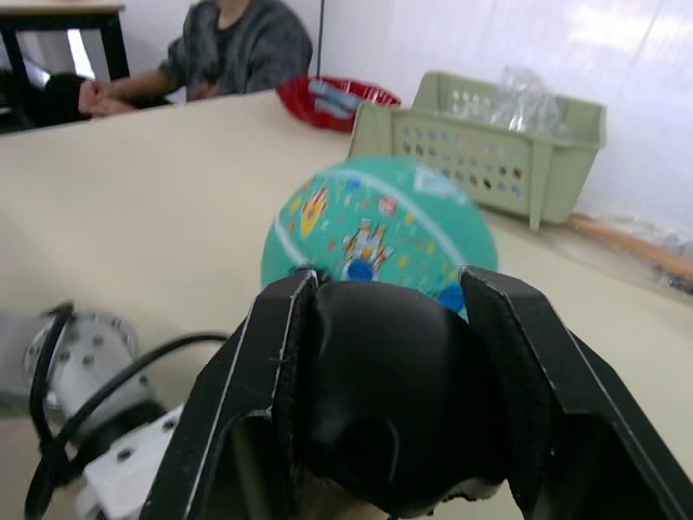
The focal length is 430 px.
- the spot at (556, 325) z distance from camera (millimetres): 65
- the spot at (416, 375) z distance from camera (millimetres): 68
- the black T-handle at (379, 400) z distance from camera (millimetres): 64
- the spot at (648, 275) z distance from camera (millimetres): 460
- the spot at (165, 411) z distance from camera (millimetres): 242
